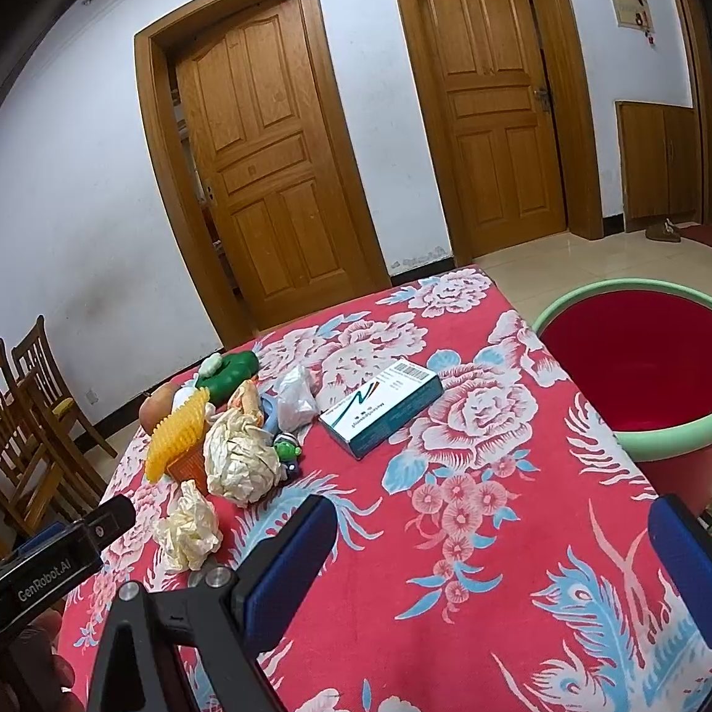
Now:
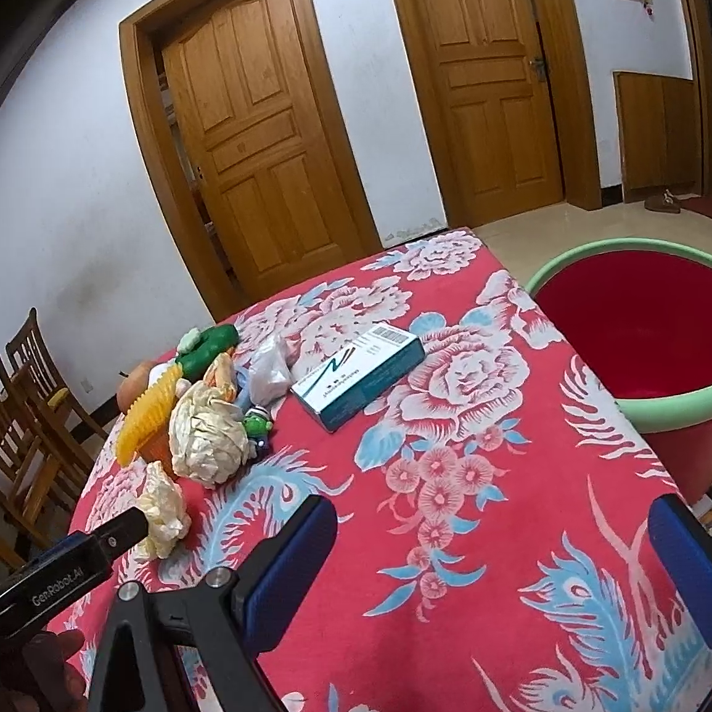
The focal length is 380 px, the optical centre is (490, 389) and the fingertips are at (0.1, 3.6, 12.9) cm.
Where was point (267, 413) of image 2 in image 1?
[295, 439]
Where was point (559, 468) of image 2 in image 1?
[564, 493]
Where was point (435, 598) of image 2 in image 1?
[459, 602]
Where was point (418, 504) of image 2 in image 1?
[441, 523]
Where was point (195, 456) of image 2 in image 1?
[232, 477]
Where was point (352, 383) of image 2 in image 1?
[378, 415]
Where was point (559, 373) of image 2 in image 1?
[564, 409]
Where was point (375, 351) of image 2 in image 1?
[397, 386]
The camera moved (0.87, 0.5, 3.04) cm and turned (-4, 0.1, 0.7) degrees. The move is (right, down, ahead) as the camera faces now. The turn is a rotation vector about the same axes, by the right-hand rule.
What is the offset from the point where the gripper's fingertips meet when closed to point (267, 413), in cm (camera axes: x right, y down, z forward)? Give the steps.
Match in image 1: (295, 439)
Lens distortion: too large to triangulate
Estimated depth ≈ 24.6 cm
Right of the camera ≈ -16.5 cm
Down from the camera ≈ 1.8 cm
Offset = (right, down, depth) - fingertips = (-16.5, 1.8, 24.6) - (0.1, 3.6, 12.9) = (-16.6, -1.8, 11.7) cm
Between the fingers? no
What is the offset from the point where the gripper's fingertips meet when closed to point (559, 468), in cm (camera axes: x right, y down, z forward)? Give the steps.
Match in image 1: (564, 493)
Lens distortion: small
Corrected for the turn = (564, 493) rotated by (4, -0.1, -0.7) degrees = (563, 464)
Parallax in x = 563 - 559 = 4 px, too small to triangulate
Estimated depth ≈ 18.2 cm
Right of the camera ≈ 3.4 cm
Down from the camera ≈ 3.9 cm
Offset = (right, down, depth) - fingertips = (3.4, 3.9, 18.2) - (0.1, 3.6, 12.9) = (3.3, 0.3, 5.3) cm
Between the fingers? no
